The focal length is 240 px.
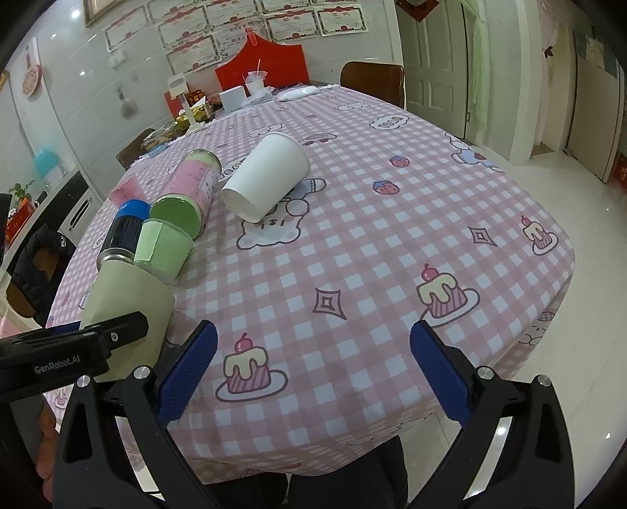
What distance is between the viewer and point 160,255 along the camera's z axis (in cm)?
19.5

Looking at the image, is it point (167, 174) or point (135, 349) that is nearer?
point (135, 349)

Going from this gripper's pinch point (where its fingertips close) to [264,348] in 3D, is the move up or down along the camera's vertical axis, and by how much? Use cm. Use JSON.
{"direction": "down", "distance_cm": 3.1}

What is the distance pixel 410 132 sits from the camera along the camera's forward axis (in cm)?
35.3

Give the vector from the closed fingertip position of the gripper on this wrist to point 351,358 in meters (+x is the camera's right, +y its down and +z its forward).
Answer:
(0.024, 0.032, 0.018)

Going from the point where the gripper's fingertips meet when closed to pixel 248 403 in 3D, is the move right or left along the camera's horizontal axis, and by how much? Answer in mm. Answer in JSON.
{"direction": "left", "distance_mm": 45}

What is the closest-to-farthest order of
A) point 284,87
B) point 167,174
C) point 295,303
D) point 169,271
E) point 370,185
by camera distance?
point 295,303
point 169,271
point 370,185
point 167,174
point 284,87

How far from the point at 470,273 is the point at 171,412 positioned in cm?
21.1

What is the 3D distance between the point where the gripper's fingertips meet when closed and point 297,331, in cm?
4.5

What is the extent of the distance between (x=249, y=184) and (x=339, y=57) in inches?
53.20

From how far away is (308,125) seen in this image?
445 mm

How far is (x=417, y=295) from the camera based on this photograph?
0.167 metres

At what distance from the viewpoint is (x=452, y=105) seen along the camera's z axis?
64.80 inches

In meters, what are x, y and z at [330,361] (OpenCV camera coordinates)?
(0.012, 0.070, 0.149)

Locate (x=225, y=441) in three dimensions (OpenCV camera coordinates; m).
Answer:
(-0.059, 0.125, 0.119)

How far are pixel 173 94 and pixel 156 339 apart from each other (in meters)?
0.828

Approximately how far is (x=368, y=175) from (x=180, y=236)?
0.225m

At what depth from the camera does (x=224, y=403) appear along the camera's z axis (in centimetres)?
13.8

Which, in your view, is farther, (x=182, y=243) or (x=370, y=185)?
(x=370, y=185)

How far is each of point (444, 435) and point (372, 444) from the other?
703mm

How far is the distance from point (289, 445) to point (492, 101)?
2416mm

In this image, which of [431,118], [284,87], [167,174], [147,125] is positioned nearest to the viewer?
[167,174]

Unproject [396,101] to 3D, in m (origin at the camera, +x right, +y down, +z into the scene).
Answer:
(0.273, -0.503, 0.643)

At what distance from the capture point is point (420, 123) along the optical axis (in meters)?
0.372

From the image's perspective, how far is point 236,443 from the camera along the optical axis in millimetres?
118

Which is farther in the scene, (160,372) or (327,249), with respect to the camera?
(327,249)

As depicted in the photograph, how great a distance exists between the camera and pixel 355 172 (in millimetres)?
290
